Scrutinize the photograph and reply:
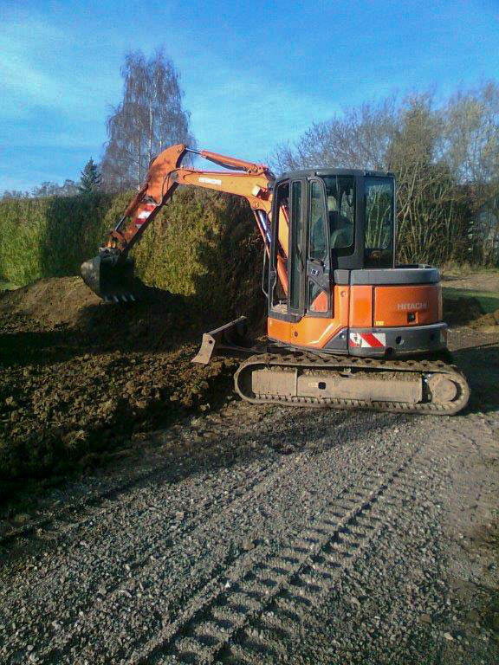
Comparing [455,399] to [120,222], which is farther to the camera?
[120,222]

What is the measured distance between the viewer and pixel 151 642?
106 inches

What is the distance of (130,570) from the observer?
3.30 meters

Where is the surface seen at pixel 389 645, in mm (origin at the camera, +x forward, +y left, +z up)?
(2725, -632, -1415)

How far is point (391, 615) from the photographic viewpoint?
9.67 feet

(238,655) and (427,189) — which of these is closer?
(238,655)

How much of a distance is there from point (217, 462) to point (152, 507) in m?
0.99

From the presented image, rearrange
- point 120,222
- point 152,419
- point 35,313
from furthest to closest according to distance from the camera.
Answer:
1. point 35,313
2. point 120,222
3. point 152,419

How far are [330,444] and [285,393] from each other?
1.39 m

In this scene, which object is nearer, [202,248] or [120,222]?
[120,222]

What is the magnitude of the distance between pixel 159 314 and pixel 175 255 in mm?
3013

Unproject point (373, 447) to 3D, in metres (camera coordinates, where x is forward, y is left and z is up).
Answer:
(5.46, -1.13, -1.04)

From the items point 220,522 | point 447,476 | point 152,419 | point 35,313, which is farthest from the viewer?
point 35,313

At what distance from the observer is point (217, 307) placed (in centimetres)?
1242

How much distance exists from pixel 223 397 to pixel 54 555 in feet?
12.7

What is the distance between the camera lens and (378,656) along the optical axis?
2645mm

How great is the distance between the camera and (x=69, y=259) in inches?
647

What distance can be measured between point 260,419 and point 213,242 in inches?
271

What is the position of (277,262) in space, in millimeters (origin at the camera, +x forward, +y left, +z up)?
(7375, -344, 853)

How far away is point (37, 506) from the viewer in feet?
13.6

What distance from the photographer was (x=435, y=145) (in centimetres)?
2098

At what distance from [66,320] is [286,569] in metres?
8.23

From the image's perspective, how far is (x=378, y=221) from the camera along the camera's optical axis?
267 inches
